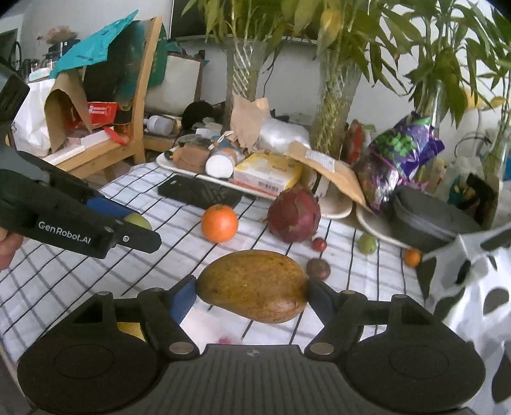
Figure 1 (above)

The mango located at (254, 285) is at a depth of thirteen centimetres.
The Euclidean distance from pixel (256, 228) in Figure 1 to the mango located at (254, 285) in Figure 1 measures twenty-four centimetres.
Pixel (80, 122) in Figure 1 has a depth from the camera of seventy-three centimetres.
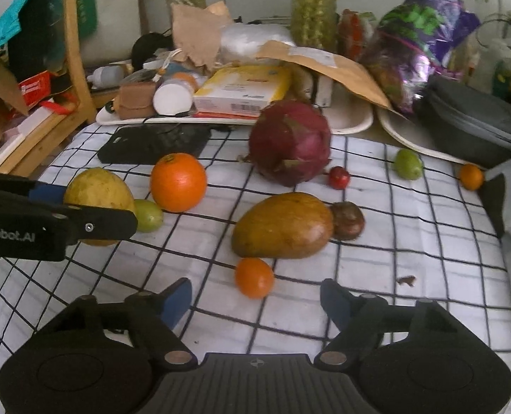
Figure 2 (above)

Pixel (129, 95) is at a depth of thirty-two centimetres.
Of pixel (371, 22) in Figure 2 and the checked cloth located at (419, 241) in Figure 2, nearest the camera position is the checked cloth located at (419, 241) in Figure 2.
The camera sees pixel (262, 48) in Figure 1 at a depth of forty-five centimetres.
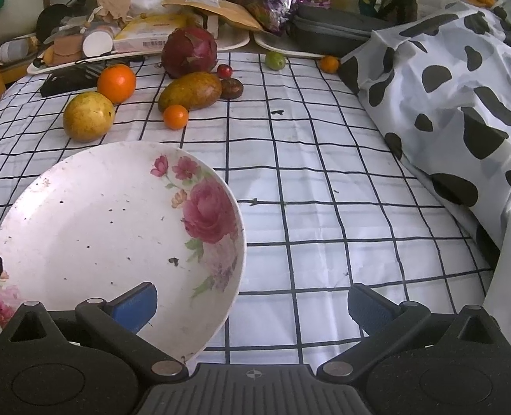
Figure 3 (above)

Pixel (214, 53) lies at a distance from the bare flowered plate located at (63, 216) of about twenty-seven centimetres.
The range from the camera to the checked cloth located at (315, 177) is twenty-six centimetres.
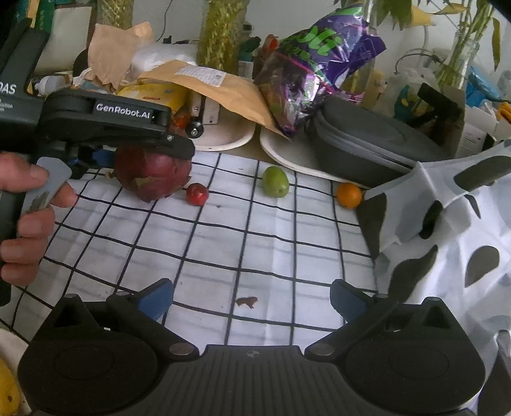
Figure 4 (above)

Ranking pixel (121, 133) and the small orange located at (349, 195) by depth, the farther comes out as the small orange located at (349, 195).
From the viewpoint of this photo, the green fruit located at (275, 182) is twenty-four centimetres away.
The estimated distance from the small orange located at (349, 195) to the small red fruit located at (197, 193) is sixteen centimetres.
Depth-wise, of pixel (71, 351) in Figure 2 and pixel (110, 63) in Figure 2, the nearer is pixel (71, 351) in Figure 2.
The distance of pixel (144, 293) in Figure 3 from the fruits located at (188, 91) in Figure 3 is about twenty-five centimetres.
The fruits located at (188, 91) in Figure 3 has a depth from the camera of thirty centimetres.
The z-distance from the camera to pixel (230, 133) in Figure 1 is forty-four centimetres.
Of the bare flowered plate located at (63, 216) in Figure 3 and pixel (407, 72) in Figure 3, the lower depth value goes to the bare flowered plate located at (63, 216) in Figure 3.
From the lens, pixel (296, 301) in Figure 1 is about thirteen centimetres away.
